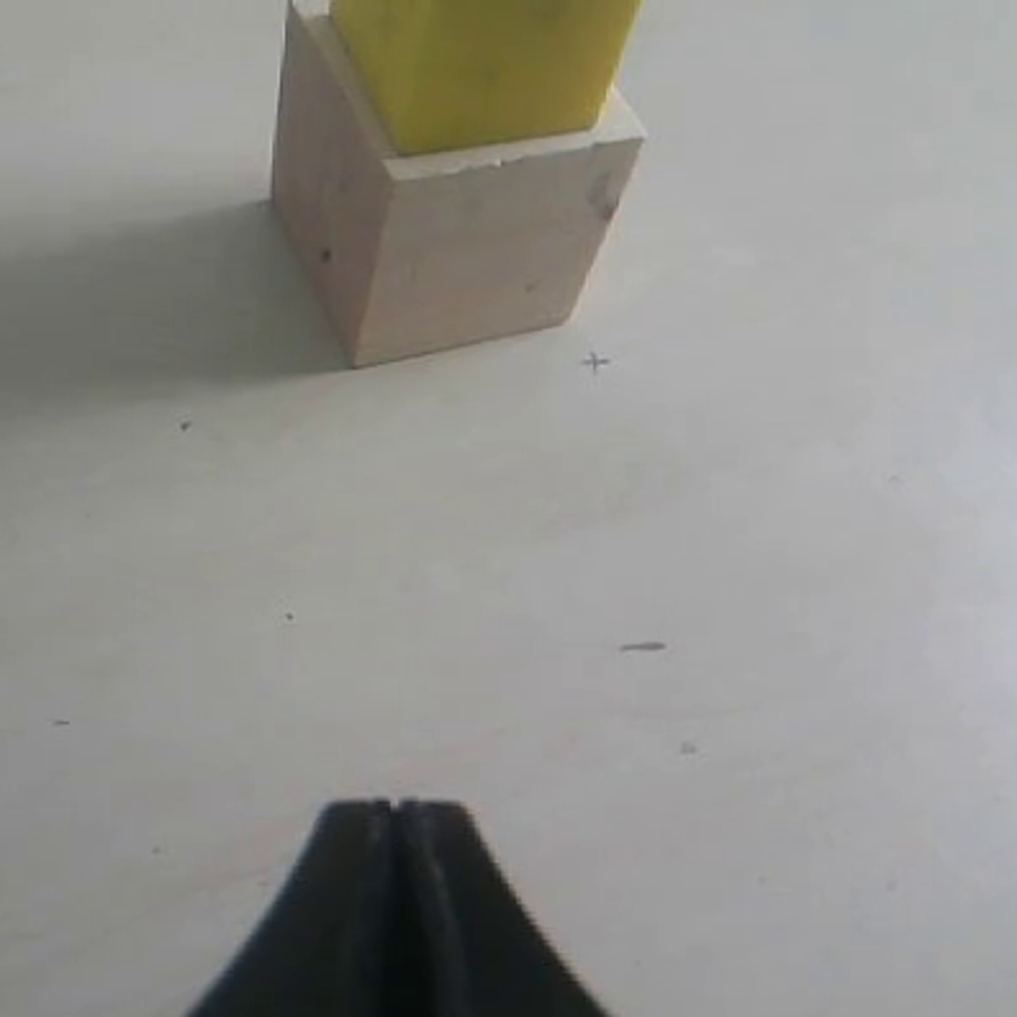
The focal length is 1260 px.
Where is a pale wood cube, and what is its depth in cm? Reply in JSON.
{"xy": [463, 245], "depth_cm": 36.7}
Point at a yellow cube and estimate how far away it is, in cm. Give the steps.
Pixel: (458, 75)
Endpoints: (363, 77), (612, 77)
Size in the image = 612 − 363 = 249 px
True size ≈ 6.7 cm
Distance = focal length × true size / size in the image = 1260 × 6.7 / 249 = 33.9 cm
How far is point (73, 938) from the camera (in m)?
0.299
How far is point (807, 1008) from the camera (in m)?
0.317
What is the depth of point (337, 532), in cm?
36.7
